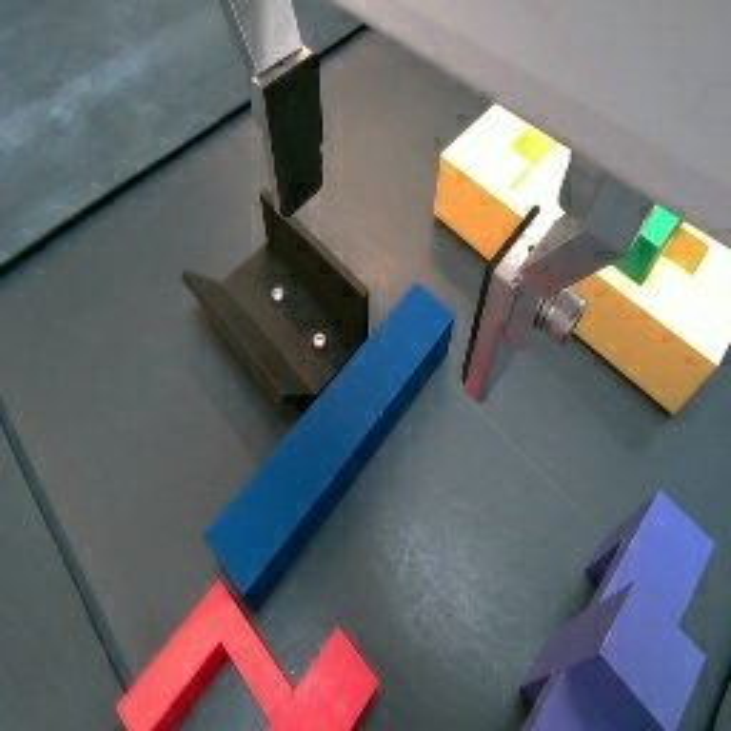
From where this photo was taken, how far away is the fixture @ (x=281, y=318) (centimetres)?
Approx. 36.1cm.
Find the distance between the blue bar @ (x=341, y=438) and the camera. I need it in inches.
Approx. 11.1in.
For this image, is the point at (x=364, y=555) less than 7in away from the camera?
Nope.
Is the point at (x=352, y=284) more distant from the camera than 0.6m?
Nope.
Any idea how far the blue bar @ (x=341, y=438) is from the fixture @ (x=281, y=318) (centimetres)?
Approx. 11.3cm.
